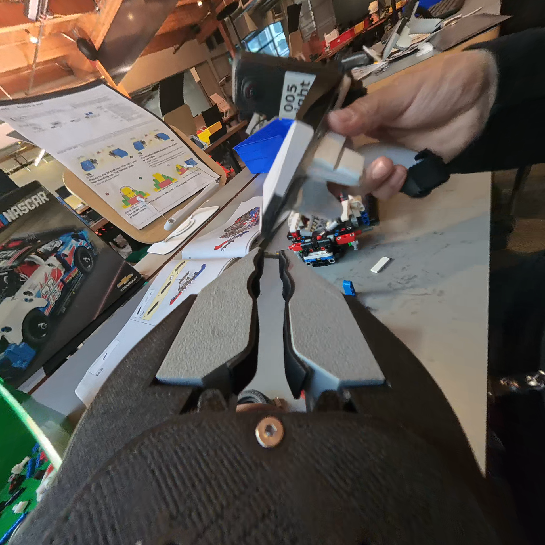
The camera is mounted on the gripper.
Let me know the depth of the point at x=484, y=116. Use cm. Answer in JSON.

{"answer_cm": 18}

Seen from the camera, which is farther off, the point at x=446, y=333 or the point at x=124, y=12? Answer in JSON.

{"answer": "point at x=124, y=12"}

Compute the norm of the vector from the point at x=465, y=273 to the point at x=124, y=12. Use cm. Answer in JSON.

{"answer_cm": 695}

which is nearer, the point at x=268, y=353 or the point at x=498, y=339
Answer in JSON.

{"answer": "point at x=498, y=339"}

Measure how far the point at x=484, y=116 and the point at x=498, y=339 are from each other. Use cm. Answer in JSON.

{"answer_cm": 17}

